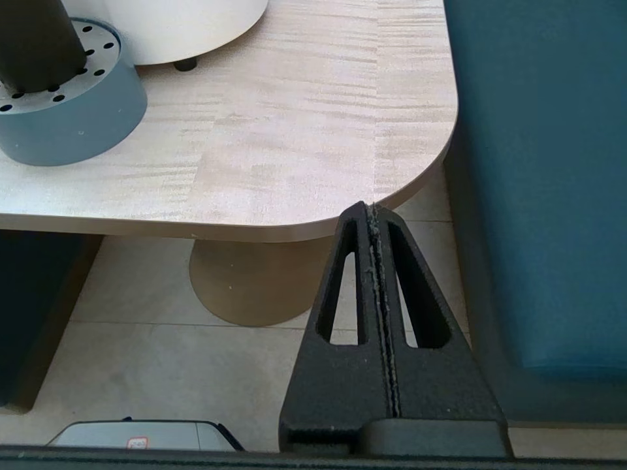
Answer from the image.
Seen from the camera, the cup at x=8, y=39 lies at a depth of 26.6 cm.
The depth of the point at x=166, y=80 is 37.9 cm.
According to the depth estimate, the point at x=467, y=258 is 79.7 cm from the camera.
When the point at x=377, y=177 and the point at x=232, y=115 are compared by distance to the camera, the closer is the point at x=377, y=177.
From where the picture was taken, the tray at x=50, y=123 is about 29.3 cm away.
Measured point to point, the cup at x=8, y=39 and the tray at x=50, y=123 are 5.4 cm apart.
